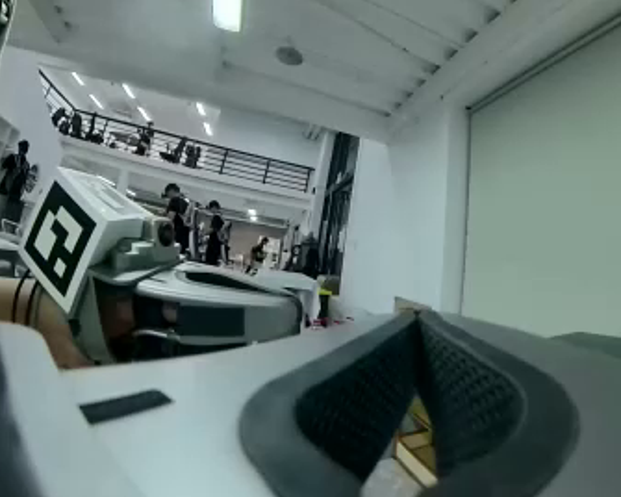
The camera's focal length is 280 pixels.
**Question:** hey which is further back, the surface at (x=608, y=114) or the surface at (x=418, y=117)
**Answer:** The surface at (x=418, y=117), it's more distant.

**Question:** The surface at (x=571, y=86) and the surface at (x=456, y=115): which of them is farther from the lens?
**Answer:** The surface at (x=456, y=115) is further.

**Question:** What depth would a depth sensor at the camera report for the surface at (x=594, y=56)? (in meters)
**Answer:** Somewhere near 0.73 meters.

